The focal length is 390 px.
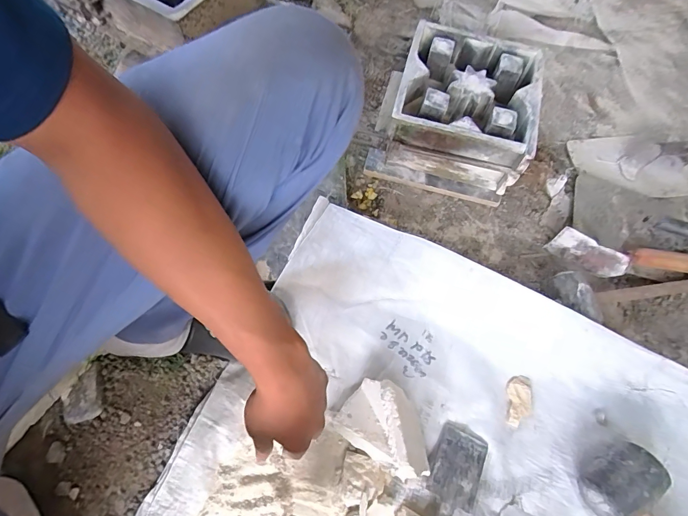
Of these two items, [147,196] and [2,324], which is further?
[2,324]

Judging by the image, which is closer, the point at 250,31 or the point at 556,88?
the point at 250,31

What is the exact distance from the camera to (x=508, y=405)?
59.4 cm

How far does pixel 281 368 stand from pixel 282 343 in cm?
2.1

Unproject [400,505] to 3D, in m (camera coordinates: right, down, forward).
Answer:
(0.077, 0.336, 0.531)

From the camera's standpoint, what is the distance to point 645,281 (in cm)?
67.1

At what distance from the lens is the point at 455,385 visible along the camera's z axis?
603 millimetres

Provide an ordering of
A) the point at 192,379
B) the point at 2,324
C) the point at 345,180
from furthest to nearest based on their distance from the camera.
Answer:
the point at 345,180 > the point at 192,379 > the point at 2,324

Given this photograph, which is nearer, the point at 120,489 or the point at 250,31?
the point at 250,31

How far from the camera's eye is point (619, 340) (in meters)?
0.570

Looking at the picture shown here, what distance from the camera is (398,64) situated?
81.4 centimetres

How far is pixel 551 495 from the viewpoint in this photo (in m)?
0.546

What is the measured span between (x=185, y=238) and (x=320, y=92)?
0.152 m

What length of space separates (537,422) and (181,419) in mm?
523

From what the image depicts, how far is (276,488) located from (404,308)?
0.316 m

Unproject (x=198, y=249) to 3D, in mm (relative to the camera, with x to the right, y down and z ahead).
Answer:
(-108, -6, 287)

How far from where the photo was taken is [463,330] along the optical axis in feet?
2.043

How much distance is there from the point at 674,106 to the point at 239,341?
1.044 meters

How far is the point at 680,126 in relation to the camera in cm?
82.1

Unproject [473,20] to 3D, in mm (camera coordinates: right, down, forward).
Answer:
(297, -546, 884)

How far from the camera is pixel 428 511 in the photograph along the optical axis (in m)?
0.531

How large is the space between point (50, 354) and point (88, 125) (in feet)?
0.653

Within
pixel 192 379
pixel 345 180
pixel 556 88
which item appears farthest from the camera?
pixel 556 88
